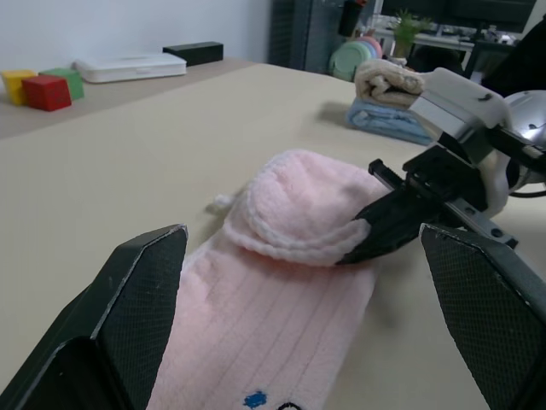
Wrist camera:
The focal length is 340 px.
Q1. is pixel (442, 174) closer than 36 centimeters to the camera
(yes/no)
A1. Yes.

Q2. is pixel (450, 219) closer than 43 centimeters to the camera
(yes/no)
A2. Yes.

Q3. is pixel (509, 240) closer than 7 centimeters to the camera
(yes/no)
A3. No.

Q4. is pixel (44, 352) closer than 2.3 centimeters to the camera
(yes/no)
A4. No.

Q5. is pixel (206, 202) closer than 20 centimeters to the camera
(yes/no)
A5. No.

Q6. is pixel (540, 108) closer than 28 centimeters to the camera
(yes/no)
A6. Yes.

